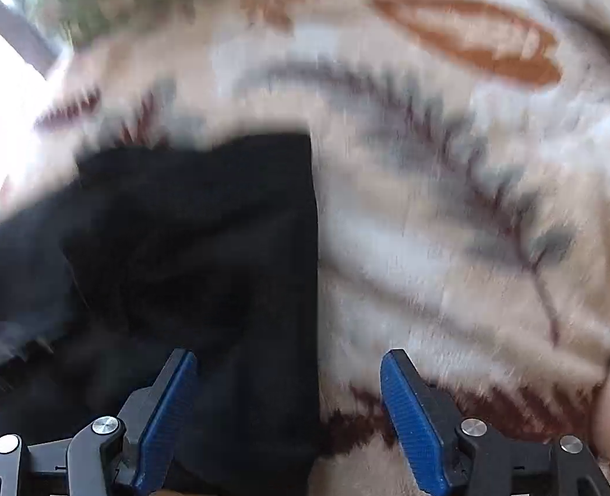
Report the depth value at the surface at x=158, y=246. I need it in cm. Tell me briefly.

The distance between the lens and the surface at x=158, y=246 is 15 cm.

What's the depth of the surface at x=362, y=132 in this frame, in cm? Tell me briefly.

In camera coordinates, the surface at x=362, y=132 has a depth of 19 cm.

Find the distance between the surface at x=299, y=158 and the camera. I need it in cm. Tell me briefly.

The depth of the surface at x=299, y=158 is 16 cm.

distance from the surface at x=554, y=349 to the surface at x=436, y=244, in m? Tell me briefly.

The Euclidean distance from the surface at x=554, y=349 to the surface at x=436, y=244 measures 0.07 m.

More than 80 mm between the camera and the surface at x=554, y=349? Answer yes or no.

yes

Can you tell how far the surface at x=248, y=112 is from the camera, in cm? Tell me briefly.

From the viewpoint of this photo, the surface at x=248, y=112 is 22 cm away.

